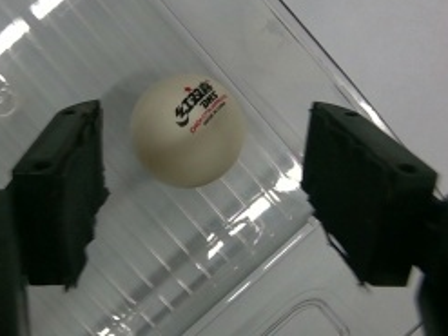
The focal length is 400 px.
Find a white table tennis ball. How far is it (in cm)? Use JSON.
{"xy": [189, 124], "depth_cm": 13.5}
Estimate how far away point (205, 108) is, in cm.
13.6
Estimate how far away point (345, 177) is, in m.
0.086
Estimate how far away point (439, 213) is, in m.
0.069
